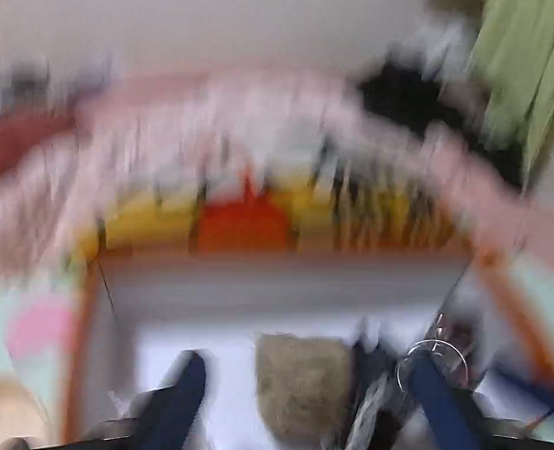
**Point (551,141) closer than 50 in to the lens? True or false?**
true

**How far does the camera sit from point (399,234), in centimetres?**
Maybe 30.8 cm.

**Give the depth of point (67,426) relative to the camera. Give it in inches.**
Close to 3.9 in.

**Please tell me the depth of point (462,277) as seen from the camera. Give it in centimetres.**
Roughly 22.9 cm.

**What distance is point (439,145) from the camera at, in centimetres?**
I'd say 76.7 cm.

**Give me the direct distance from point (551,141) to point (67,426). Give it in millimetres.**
1254 mm

